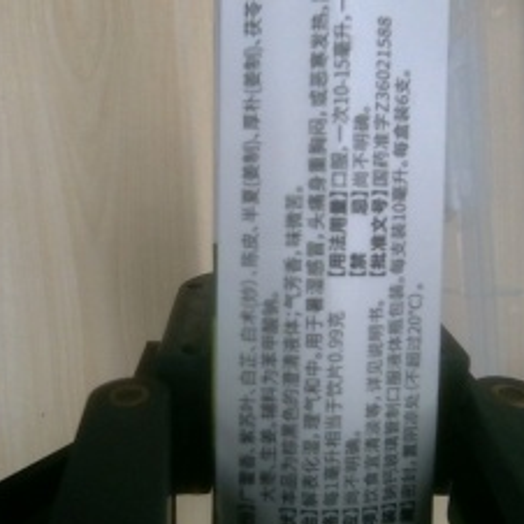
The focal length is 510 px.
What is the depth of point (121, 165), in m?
0.260
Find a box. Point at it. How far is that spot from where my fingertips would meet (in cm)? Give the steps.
Where the fingertips would meet: pixel (282, 307), depth ≈ 11.2 cm
Box: pixel (328, 233), depth ≈ 6.6 cm
Forward = object depth − fingertip depth = 6.6 − 11.2 = -4.6 cm
Right of the fingertips ≈ 0.2 cm
Down from the fingertips ≈ -1.2 cm
Straight-line distance = √(forward² + right² + down²) = √((-4.6)² + 0.2² + (-1.2)²) = 4.8 cm
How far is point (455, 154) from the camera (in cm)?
27.4
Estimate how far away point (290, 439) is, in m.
0.069
